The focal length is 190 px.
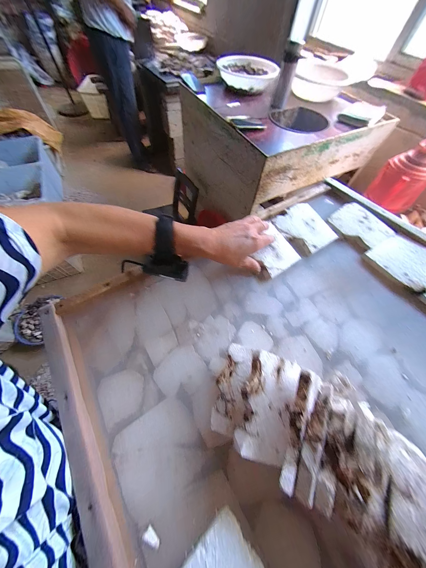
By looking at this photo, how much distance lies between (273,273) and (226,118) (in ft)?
2.620

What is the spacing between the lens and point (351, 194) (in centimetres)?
44.3

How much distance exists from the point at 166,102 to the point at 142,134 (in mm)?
902

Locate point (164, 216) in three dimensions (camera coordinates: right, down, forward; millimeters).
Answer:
(-67, -92, 257)

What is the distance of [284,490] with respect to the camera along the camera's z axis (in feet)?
0.565

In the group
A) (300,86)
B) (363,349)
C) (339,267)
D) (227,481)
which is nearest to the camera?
(227,481)

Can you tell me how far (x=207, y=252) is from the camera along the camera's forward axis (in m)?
0.280

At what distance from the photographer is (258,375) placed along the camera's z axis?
0.230 meters

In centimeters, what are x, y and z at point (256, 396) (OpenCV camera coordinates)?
(5.2, 13.3, 22.3)

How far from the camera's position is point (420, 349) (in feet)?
0.989

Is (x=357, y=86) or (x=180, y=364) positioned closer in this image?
(x=180, y=364)

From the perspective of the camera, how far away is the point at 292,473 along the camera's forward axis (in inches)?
7.01

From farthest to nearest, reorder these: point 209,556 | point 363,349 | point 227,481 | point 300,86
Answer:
1. point 300,86
2. point 363,349
3. point 227,481
4. point 209,556

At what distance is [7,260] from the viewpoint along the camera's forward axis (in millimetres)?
161

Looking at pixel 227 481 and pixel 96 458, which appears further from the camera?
pixel 227 481

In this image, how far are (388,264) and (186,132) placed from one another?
4.064 feet

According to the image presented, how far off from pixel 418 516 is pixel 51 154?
279.5 cm

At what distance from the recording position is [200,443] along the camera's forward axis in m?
0.261

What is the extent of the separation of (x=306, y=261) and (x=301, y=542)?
399 millimetres

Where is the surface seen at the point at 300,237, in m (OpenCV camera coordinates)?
(0.182, -0.097, 0.388)

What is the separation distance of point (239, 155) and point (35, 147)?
73.97 inches

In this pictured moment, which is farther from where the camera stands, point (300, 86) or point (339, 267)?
point (300, 86)

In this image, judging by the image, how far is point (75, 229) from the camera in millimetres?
214
